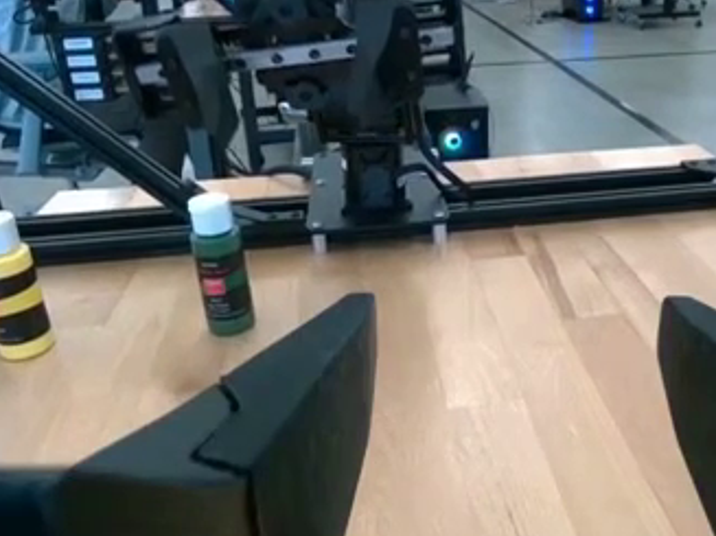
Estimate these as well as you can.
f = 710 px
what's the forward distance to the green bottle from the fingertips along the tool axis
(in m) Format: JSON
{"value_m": 0.345}

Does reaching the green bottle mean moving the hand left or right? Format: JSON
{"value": "left"}

